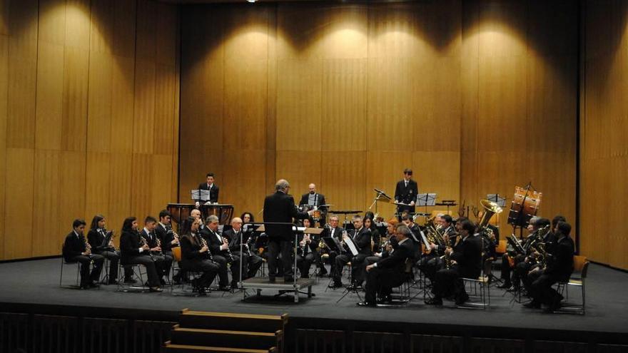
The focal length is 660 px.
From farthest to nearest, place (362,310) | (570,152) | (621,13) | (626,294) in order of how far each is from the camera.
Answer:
(570,152), (621,13), (626,294), (362,310)

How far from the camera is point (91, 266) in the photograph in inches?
469

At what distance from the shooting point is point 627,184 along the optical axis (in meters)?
12.5

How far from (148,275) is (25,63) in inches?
246

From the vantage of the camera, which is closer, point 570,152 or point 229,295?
point 229,295

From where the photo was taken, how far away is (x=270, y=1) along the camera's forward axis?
53.6ft

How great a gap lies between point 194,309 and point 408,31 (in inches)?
386

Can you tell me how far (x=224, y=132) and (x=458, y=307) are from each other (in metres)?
9.22

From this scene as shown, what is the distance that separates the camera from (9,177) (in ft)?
43.1

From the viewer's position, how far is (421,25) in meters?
15.7

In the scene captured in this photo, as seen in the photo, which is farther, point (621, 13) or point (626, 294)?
point (621, 13)

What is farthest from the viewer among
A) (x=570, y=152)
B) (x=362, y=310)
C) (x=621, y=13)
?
(x=570, y=152)

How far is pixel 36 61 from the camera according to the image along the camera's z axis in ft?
44.9

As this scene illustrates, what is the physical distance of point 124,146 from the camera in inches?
611

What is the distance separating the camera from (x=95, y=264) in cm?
1039

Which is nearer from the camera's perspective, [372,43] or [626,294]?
[626,294]

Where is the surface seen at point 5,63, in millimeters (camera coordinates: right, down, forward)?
(-6145, -2245, 13070)

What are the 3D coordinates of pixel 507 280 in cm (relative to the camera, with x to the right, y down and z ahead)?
(313, 169, 1065)

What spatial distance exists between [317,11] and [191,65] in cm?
349

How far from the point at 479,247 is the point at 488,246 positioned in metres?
2.13

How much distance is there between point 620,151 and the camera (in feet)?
42.4

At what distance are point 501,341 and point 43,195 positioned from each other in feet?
33.6

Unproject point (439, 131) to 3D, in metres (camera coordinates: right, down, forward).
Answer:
(2.97, -1.07, 15.59)
